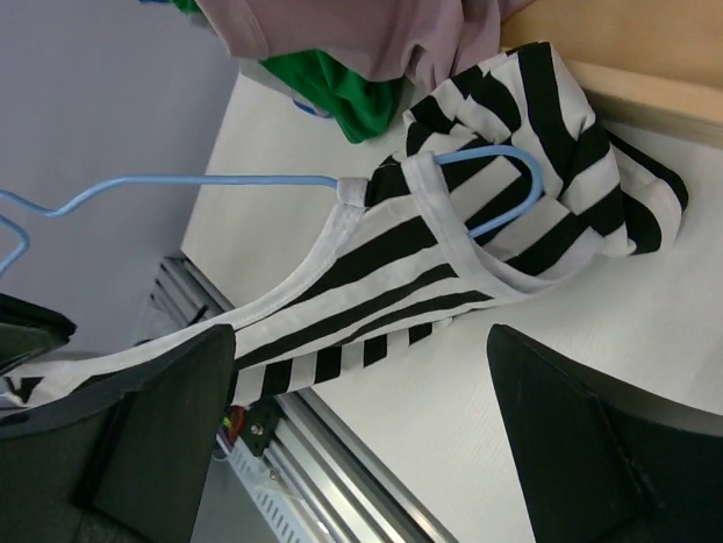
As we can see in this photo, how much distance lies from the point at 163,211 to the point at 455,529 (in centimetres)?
63.8

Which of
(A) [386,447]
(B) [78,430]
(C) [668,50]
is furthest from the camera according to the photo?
(A) [386,447]

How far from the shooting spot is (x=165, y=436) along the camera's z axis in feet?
0.33

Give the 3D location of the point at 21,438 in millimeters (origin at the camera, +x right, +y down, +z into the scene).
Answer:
(-46, 23, 61)

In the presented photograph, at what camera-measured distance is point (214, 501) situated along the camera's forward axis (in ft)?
1.94

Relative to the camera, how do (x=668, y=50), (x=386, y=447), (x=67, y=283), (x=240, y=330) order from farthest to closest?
(x=67, y=283)
(x=386, y=447)
(x=668, y=50)
(x=240, y=330)

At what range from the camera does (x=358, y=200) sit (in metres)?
0.19

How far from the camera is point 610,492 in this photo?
0.251ft

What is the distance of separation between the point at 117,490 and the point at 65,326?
203 mm

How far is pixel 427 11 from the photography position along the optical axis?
32.0 cm

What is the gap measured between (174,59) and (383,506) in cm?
64.4

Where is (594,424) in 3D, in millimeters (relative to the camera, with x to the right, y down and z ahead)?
(42, 28, 81)

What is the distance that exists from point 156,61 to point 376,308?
58.3 centimetres

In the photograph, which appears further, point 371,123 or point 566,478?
point 371,123

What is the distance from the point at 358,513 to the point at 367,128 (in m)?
0.37

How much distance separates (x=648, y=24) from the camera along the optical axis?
0.990 ft

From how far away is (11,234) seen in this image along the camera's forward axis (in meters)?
0.62

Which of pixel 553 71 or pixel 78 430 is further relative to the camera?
pixel 553 71

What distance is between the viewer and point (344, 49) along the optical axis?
1.055ft

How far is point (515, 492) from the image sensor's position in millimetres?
327

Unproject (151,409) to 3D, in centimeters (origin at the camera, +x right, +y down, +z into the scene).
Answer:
(-4.3, 2.8, 9.2)

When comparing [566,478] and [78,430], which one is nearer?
[78,430]

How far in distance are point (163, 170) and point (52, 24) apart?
22.4cm
